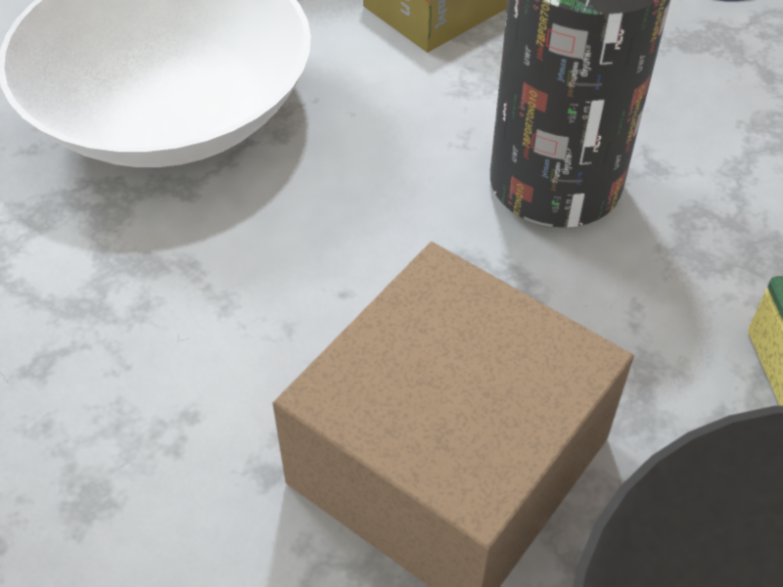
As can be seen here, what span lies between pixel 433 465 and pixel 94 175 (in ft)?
0.848

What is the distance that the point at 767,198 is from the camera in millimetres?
504

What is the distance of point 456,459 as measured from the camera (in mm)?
346

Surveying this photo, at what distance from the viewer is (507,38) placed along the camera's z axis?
17.01 inches

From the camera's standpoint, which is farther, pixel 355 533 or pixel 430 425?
pixel 355 533

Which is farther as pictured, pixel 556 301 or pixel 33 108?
pixel 33 108

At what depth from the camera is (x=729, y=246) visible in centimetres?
48.4

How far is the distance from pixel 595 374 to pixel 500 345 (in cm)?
3.5

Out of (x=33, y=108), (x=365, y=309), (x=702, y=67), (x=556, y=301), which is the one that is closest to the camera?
(x=365, y=309)

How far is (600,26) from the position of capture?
39.5 centimetres

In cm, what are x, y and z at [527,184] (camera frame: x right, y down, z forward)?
(6.1, -4.9, 47.0)

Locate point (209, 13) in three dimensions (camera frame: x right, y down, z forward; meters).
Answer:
(-0.098, -0.151, 0.561)

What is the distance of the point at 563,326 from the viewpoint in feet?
1.249

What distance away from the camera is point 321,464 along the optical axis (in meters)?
0.369

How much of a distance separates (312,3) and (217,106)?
0.103m

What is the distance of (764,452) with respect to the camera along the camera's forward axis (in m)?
0.368

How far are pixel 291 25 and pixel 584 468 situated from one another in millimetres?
270
